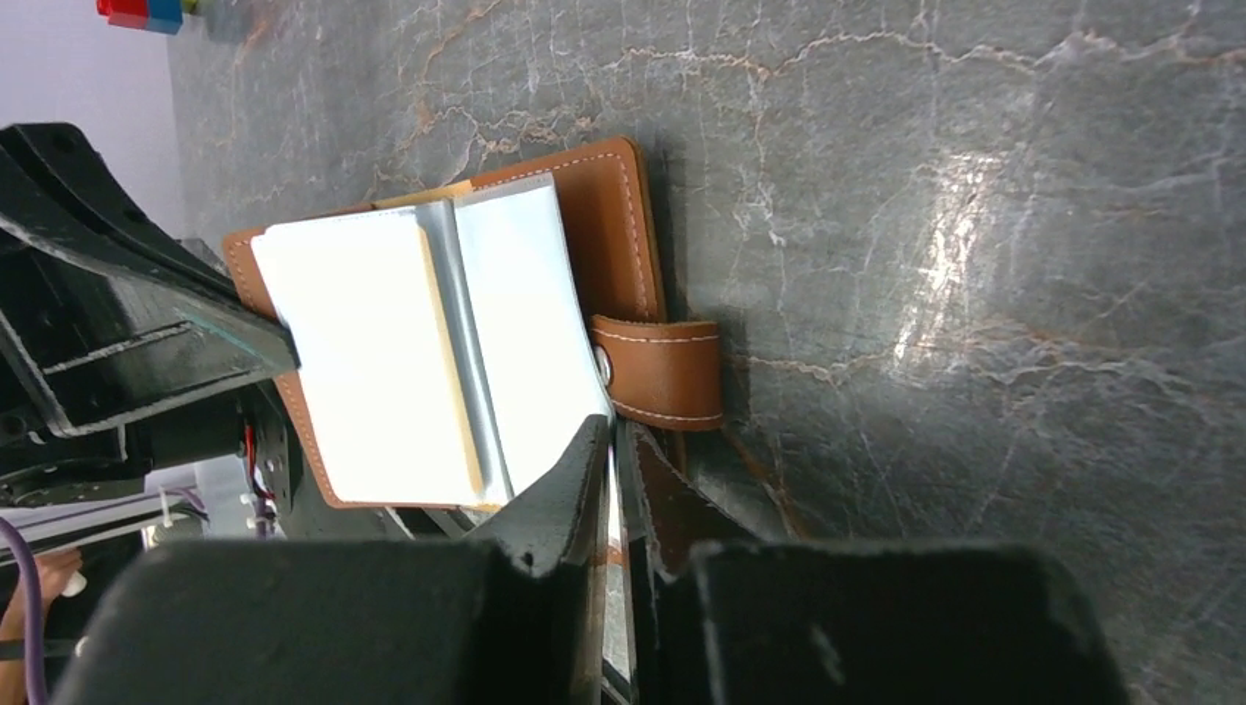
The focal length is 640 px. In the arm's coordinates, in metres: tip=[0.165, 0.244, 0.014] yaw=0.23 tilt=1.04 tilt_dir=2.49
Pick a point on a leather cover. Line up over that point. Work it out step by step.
Leather cover: pixel (598, 175)
Where the gripper would land: (641, 421)
Gap right in the picture ~ -0.003 m
Gap up in the picture ~ 0.058 m
Picture right, in the arm's axes = (cos(yaw), sin(yaw)) = (cos(0.23), sin(0.23)) = (0.974, 0.228)
Picture up, in the arm's axes = (-sin(yaw), cos(yaw)) = (-0.228, 0.974)
Move = gap right * picture right + gap up * picture up = -0.003 * (0.974, 0.228) + 0.058 * (-0.228, 0.974) = (-0.016, 0.056) m
Goal = tip + move = (0.165, 0.244) + (-0.016, 0.056) = (0.149, 0.300) m
Distance to move = sqrt((-0.016)**2 + 0.056**2) = 0.058 m
Already lined up (within 0.02 m)? 0.058 >= 0.02, so no
